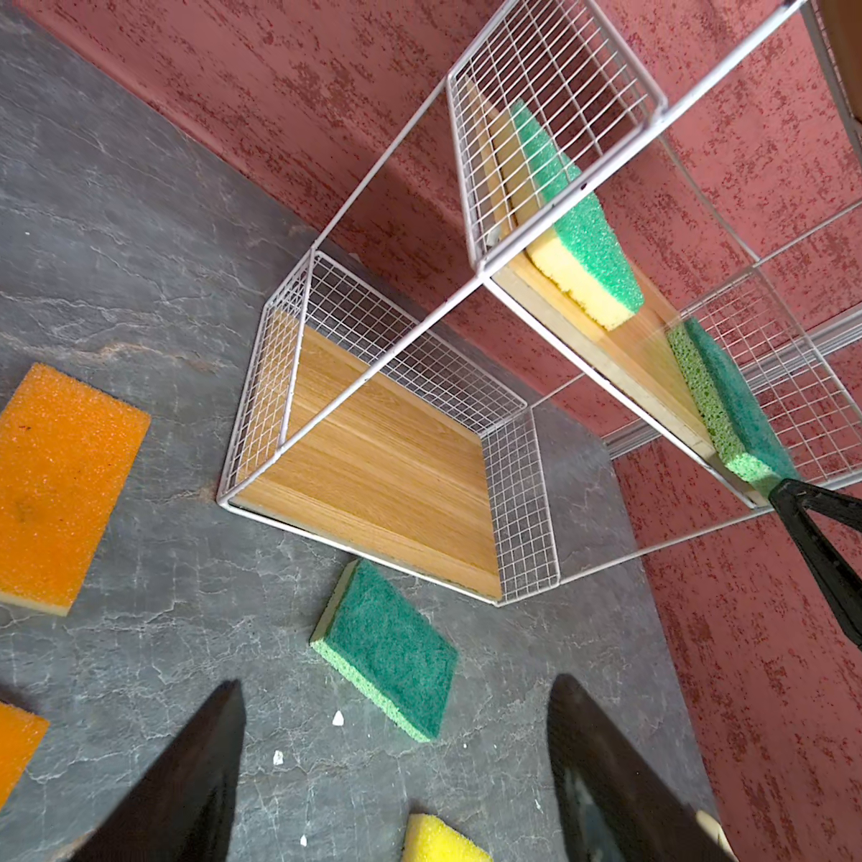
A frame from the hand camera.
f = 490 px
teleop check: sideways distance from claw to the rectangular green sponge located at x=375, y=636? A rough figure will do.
left by 1 centimeter

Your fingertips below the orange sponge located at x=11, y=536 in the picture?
yes

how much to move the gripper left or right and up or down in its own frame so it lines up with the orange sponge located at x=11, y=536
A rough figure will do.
left by 18 centimeters, down by 6 centimeters

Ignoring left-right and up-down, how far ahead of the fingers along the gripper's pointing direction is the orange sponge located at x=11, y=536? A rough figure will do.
about 13 centimeters

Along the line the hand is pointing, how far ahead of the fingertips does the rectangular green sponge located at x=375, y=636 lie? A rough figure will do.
about 19 centimeters

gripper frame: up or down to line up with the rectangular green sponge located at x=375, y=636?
down

